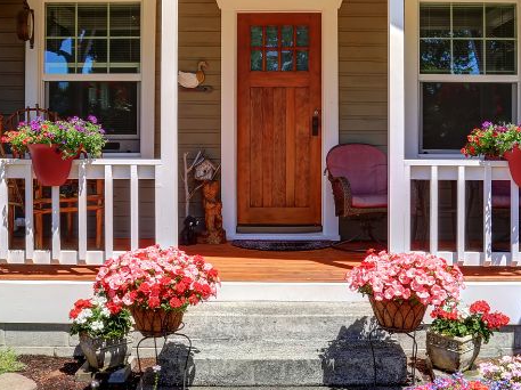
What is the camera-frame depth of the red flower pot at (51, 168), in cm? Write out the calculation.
Edges: (30, 159), (73, 159)
True span across the line of sight ≈ 28.8 cm
Apparent span = 73 - 30 = 43 px
Focal length ≈ 650 px
Depth = focal length * true span / apparent span = 650 * 28.8 / 43 = 435.3 cm
